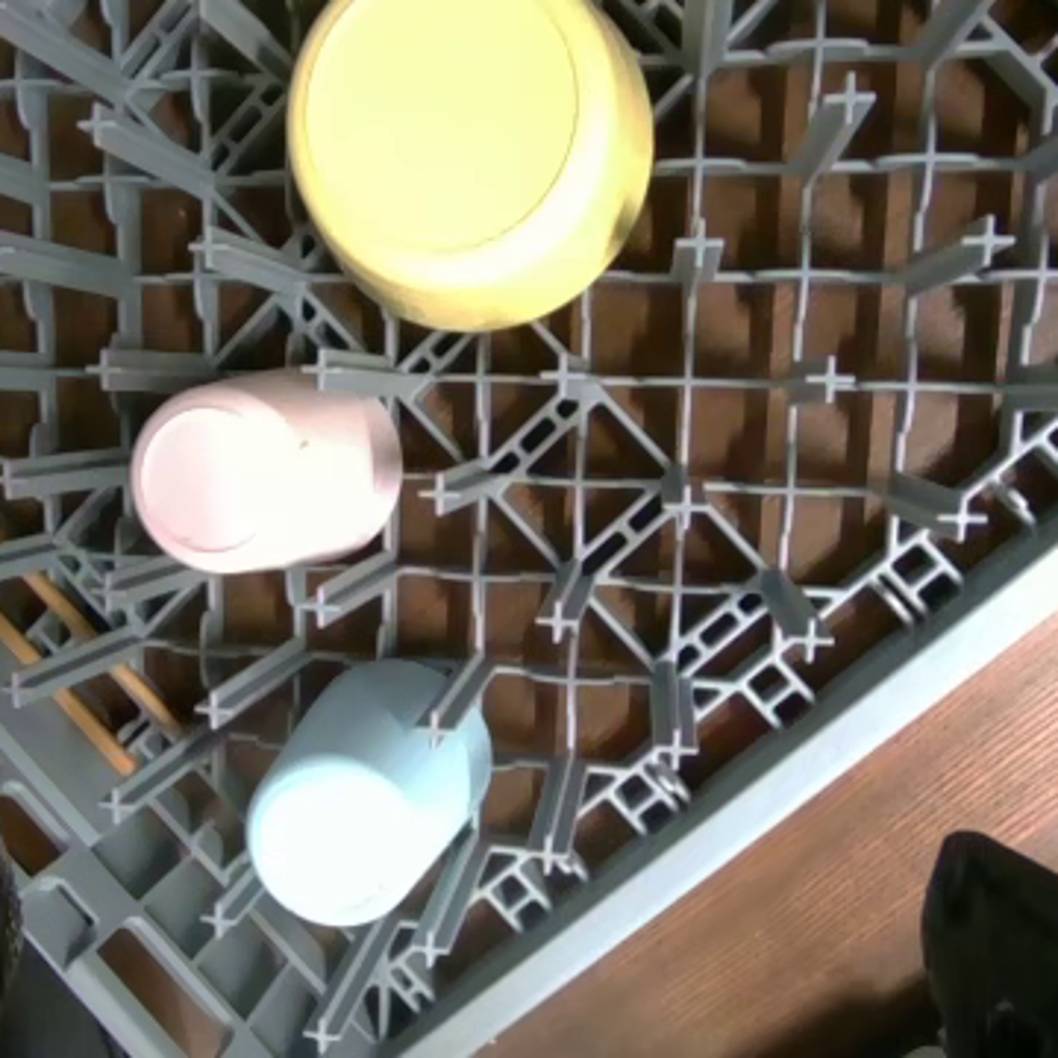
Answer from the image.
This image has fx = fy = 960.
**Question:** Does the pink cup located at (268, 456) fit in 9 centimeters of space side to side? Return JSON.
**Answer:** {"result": true}

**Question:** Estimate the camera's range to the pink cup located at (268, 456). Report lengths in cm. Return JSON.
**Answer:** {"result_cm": 28.8}

